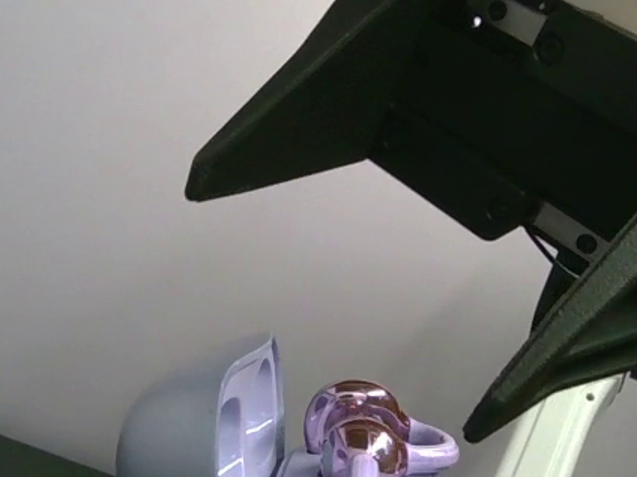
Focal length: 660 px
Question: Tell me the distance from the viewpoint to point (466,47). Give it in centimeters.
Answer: 17.1 cm

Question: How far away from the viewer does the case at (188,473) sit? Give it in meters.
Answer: 0.076 m

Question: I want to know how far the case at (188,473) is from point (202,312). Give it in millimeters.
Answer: 658 mm

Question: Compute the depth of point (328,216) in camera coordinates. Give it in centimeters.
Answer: 70.0 cm

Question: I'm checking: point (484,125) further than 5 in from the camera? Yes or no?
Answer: Yes

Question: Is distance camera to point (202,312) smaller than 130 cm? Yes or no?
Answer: Yes

